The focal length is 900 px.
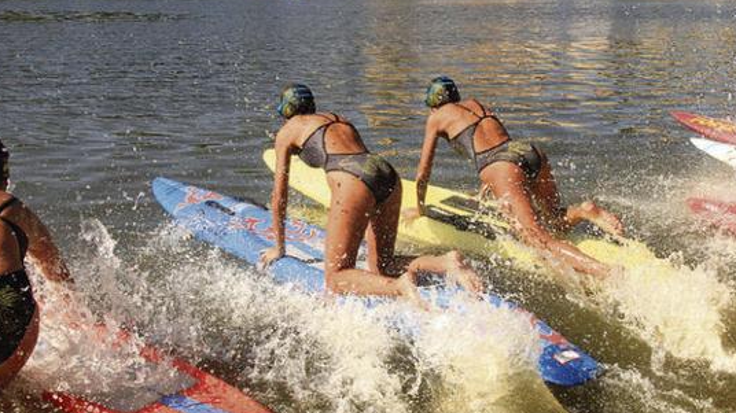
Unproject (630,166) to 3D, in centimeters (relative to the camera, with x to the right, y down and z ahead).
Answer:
(397, -60, 1325)

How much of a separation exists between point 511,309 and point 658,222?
176 inches

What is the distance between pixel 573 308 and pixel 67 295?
13.7 ft

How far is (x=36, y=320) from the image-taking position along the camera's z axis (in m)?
5.76

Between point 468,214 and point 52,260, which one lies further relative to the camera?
point 468,214

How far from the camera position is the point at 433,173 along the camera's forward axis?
41.8 ft

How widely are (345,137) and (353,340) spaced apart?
164cm

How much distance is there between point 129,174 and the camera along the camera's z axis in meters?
13.1

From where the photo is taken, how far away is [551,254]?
26.4ft

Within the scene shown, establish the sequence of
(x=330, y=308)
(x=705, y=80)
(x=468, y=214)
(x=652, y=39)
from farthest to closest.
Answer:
1. (x=652, y=39)
2. (x=705, y=80)
3. (x=468, y=214)
4. (x=330, y=308)

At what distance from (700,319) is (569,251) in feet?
4.43

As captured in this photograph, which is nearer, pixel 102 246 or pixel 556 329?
pixel 556 329

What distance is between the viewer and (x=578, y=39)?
3100cm

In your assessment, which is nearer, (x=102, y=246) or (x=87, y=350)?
(x=87, y=350)

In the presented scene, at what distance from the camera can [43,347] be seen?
255 inches

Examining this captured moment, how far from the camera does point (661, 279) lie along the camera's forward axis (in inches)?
289

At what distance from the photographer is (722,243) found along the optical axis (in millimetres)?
9453

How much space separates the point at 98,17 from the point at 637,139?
2809cm

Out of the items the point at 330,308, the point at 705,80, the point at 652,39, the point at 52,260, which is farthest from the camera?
the point at 652,39

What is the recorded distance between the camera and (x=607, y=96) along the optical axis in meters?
19.1

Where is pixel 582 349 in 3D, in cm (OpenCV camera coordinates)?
(174, 116, 721)

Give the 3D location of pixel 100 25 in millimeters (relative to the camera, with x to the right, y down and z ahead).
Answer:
(-9870, -6757, 34218)

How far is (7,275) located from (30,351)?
2.32 feet
